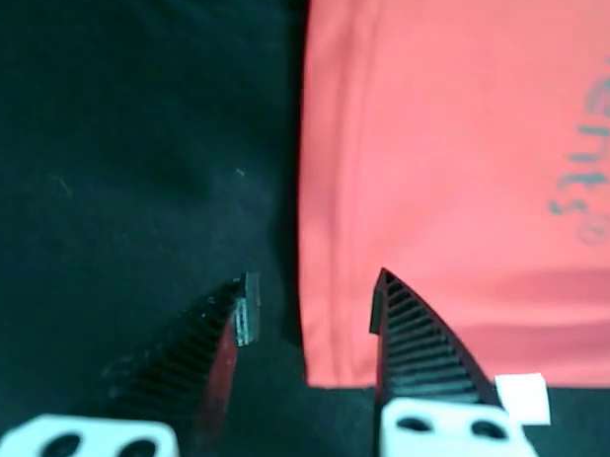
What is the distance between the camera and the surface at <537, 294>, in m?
0.190 m, roughly.

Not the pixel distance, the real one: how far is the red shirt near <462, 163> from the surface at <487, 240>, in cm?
Approximately 3.4 cm.

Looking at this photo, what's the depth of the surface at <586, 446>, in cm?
Its depth is about 21.9 cm.

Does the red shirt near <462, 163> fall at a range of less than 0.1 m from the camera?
No.

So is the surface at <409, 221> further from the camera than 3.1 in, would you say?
Yes.

